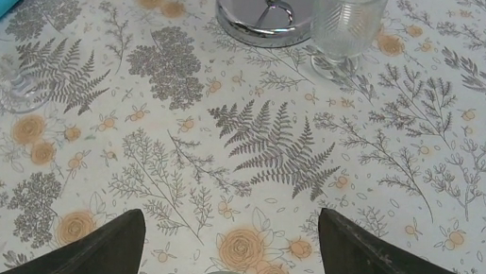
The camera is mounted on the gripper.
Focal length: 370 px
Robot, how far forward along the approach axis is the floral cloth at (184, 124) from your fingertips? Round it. 9 in
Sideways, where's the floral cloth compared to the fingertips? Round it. left by 2 in
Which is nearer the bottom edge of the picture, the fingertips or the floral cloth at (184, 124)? the fingertips
